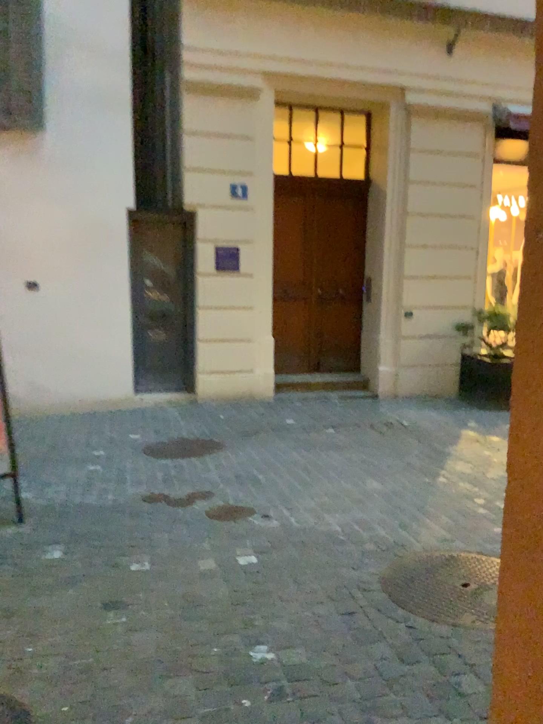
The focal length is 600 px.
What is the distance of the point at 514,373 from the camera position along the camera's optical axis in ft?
3.07

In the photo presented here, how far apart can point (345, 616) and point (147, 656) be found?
759mm

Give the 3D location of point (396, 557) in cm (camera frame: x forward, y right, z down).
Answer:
(285, 60, 97)

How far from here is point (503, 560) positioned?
3.22 ft

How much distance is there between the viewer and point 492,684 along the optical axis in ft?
3.28

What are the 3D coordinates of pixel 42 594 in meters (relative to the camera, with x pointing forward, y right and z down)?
(2.55, -0.97, 1.02)

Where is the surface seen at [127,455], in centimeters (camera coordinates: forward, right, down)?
(477, -114, 81)

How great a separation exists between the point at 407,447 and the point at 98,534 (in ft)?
8.83

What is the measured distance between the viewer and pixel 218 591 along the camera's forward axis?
2.54 m

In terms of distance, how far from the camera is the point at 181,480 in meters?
4.10

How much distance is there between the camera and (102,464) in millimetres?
4555

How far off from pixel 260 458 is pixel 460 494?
60.9 inches

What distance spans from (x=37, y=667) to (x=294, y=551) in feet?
4.20

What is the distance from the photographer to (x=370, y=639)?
217cm

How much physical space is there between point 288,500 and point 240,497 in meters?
0.31

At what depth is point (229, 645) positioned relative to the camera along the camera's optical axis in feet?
7.02

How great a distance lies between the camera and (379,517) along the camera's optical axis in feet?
11.0
